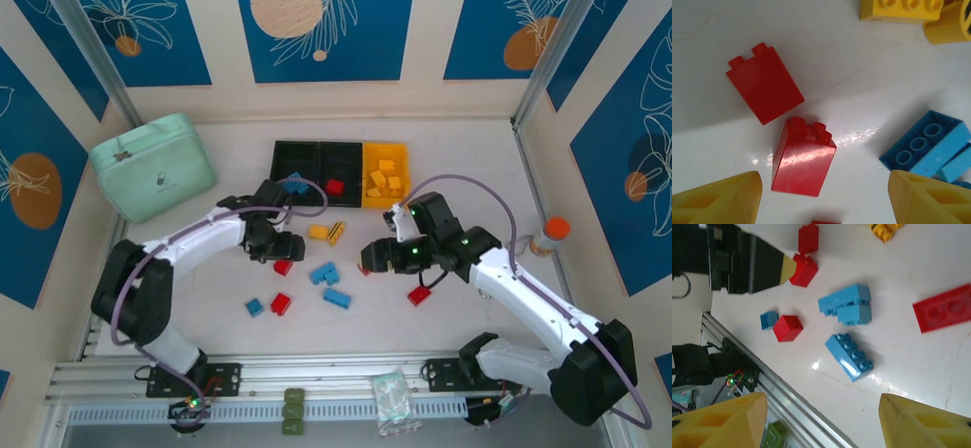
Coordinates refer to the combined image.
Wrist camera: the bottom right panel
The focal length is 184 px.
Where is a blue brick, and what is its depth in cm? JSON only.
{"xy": [849, 357], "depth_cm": 22.5}
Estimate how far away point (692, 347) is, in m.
0.401
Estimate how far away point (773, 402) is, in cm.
39.4
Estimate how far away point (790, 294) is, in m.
0.341
